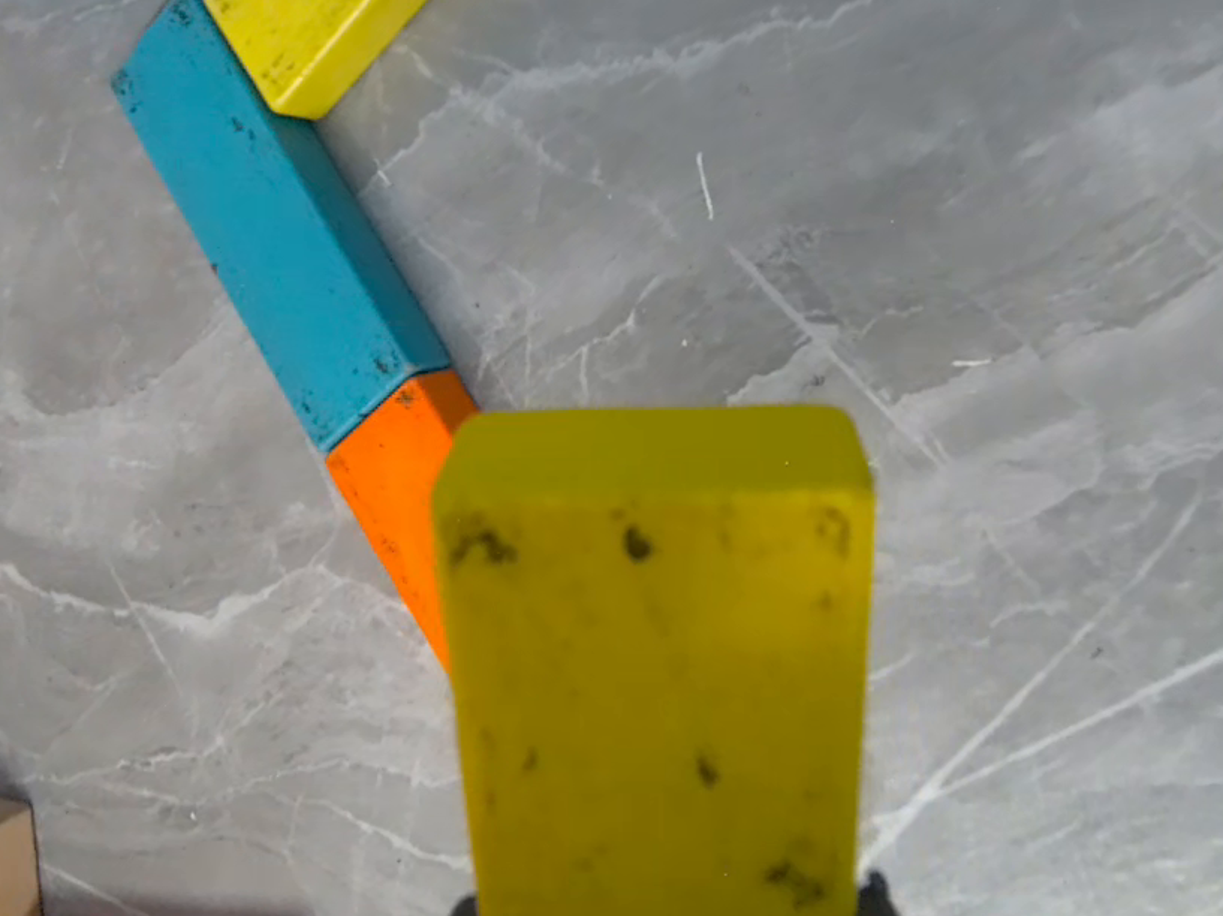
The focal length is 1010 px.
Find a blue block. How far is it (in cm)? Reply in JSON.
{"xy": [298, 258], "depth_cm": 20.3}
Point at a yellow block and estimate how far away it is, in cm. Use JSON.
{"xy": [657, 544], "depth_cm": 6.6}
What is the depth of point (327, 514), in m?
0.23
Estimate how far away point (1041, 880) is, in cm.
17.7
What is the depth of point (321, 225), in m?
0.20
